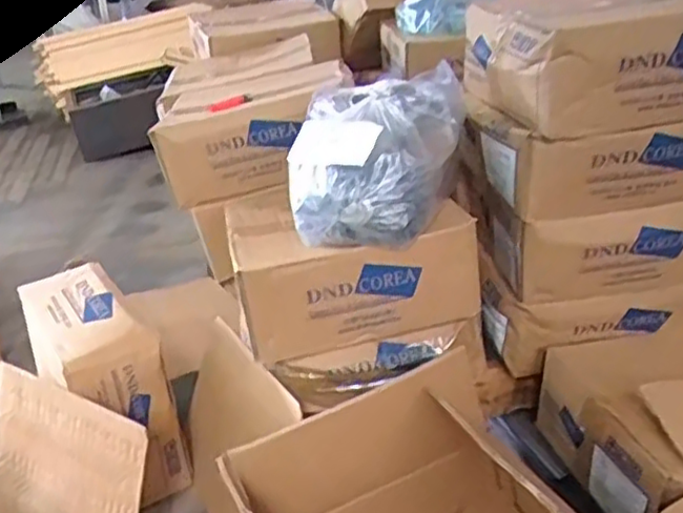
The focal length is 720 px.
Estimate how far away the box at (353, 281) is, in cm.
108.3
